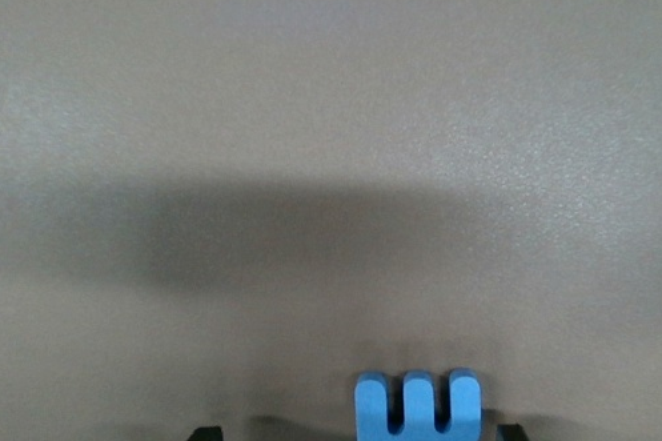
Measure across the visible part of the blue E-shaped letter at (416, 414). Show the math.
True span ≈ 3.6 cm
Edge pixels: (354, 417), (481, 412)
Span in pixels = √((481 - 354)² + (417 - 412)²) = 127 px
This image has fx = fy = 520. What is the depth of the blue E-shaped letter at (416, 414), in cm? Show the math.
Depth = focal length × true span / span in pixels = 520 × 3.6 / 127 = 14.7 cm
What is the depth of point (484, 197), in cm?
14.9
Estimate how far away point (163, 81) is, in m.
0.149
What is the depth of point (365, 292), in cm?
15.3
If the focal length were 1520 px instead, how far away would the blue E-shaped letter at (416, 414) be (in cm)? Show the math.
Depth = focal length × true span / span in pixels = 1520 × 3.6 / 127 = 43.1 cm
